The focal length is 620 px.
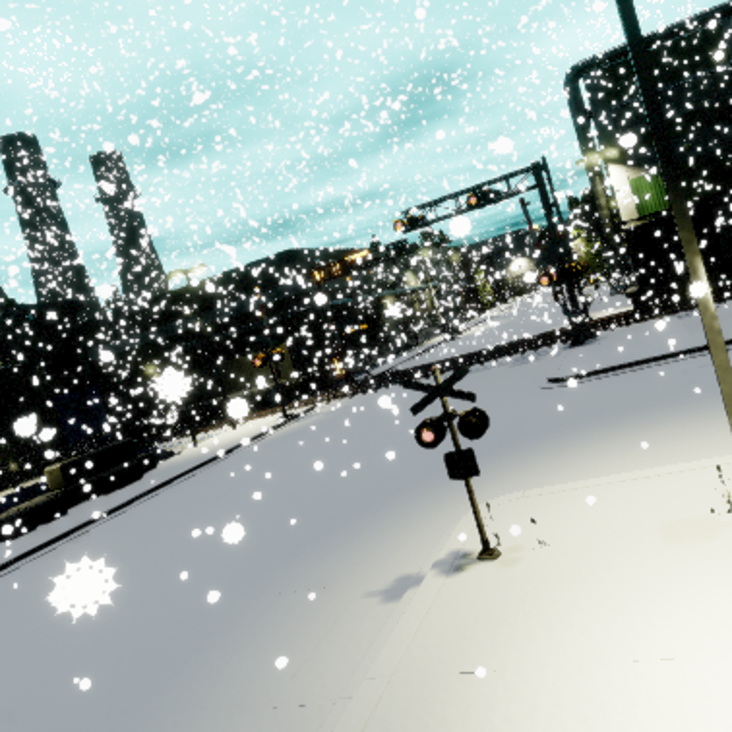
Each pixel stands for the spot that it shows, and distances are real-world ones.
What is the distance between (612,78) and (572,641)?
3869 cm

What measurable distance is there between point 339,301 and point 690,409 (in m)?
37.7

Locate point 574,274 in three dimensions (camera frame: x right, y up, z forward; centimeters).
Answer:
(985, 433, 2831)

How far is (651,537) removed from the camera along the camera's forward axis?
8.19m

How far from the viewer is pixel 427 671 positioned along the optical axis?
22.7ft

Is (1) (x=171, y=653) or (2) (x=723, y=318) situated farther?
(2) (x=723, y=318)

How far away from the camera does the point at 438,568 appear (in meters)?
9.32

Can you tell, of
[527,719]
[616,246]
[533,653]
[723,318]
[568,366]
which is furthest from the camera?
[616,246]

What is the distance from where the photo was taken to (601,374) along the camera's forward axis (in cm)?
2131

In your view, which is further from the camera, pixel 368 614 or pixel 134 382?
pixel 134 382

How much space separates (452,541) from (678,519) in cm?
350

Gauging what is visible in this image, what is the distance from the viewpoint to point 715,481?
927cm

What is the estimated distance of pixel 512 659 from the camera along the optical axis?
657cm

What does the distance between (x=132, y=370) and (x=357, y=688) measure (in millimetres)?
52071

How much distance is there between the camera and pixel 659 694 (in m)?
5.38

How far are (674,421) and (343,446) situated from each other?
12411 millimetres

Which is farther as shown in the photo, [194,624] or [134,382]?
[134,382]

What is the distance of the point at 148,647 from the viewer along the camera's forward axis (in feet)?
35.1

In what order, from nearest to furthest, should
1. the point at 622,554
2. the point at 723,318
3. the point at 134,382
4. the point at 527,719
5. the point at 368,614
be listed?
the point at 527,719
the point at 622,554
the point at 368,614
the point at 723,318
the point at 134,382

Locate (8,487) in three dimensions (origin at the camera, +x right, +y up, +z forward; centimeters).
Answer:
(-1392, -471, 2575)

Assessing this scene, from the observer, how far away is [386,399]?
325 inches

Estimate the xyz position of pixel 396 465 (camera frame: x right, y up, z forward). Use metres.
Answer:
(0.91, -2.82, 17.77)

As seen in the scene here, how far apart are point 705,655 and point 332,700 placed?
414 cm
